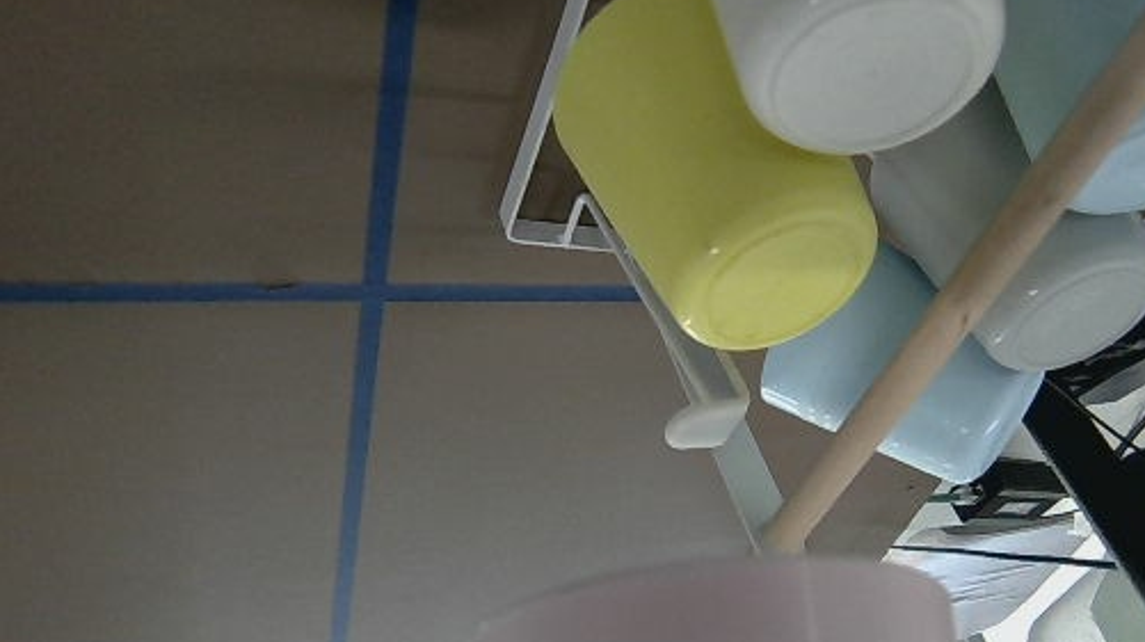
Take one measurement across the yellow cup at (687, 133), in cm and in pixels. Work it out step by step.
Actual size ≈ 10.0 cm
Endpoints: (604, 13), (820, 322)
Size in pixels = √((820 − 604)² + (322 − 13)²) = 377 px
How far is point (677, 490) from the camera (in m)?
0.644
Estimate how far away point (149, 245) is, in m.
0.398
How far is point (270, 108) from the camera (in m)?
0.368
